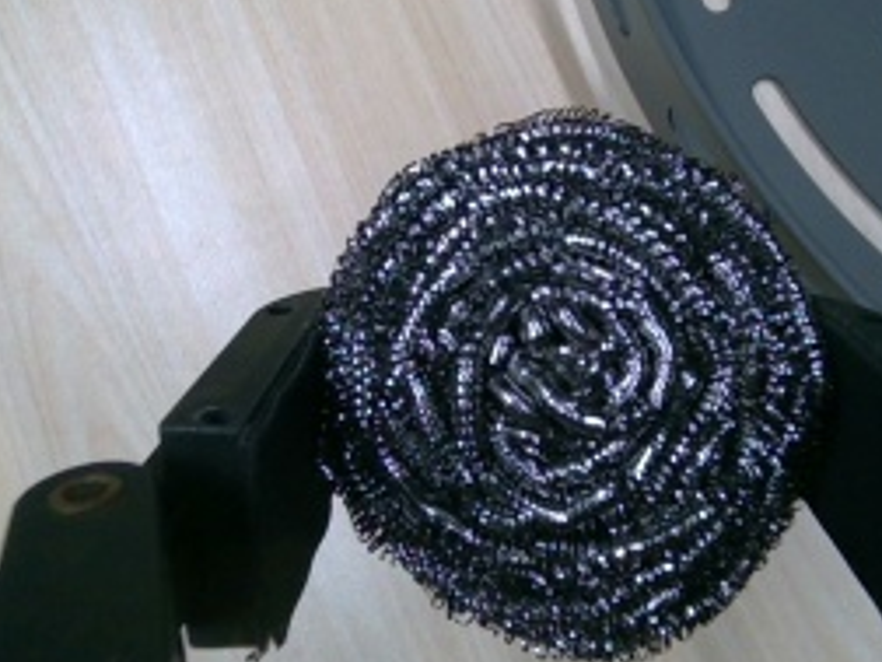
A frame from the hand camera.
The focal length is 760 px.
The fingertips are 86mm off the tabletop.
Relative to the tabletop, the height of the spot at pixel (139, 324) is 0mm.
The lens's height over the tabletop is 199mm.
